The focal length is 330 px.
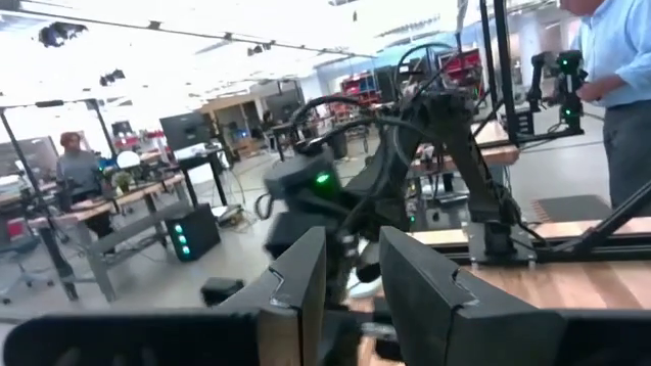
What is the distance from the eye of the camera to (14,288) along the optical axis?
12.079 ft

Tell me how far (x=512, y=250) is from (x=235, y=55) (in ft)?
19.50

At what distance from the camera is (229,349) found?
3.6 cm

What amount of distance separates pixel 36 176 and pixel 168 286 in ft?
6.25

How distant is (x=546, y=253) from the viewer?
0.66m

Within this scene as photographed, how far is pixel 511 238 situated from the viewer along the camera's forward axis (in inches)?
27.23

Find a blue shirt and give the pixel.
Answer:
(622, 60)

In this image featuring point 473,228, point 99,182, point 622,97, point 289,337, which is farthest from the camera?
point 99,182

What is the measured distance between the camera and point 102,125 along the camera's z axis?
14.392 ft

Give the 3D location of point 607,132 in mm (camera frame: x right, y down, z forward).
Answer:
(1311, -235, 1512)

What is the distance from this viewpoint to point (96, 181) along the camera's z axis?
3381mm

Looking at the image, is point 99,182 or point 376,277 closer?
point 376,277

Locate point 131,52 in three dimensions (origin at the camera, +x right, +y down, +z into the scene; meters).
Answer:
(-2.806, -1.883, 4.775)

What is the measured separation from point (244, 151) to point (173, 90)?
4.918 feet

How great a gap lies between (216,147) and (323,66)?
2540 millimetres

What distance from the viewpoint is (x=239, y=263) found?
10.547ft

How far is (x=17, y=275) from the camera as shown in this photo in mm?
3663
